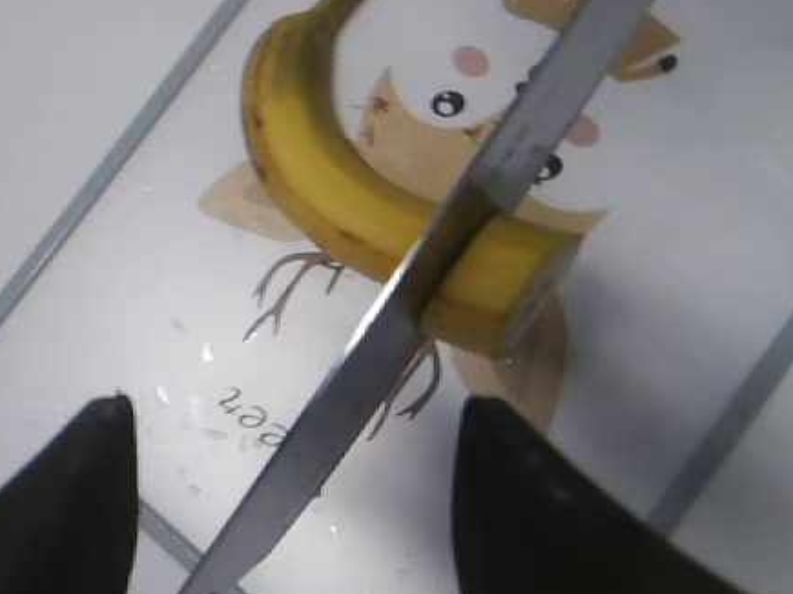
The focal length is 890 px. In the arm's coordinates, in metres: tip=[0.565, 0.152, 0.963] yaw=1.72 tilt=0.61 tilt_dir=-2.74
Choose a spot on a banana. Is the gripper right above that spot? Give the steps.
Banana: at (372, 192)
Where the gripper would land: (378, 448)
Offset right in the picture ≈ 0.003 m
Offset up in the picture ≈ 0.078 m
Picture right, in the arm's axes = (cos(yaw), sin(yaw)) = (cos(1.72), sin(1.72)) = (-0.149, 0.989)
Picture up, in the arm's axes = (-sin(yaw), cos(yaw)) = (-0.989, -0.149)
Move = offset right · picture right + offset up · picture up = 0.003 · (-0.149, 0.989) + 0.078 · (-0.989, -0.149) = (-0.078, -0.009) m
Target = tip + move = (0.565, 0.152) + (-0.078, -0.009) = (0.487, 0.143) m
Distance to move = √((-0.078)² + (-0.009)²) = 0.079 m
Lined up (within 0.02 m)? 0.079 ≥ 0.02, so no
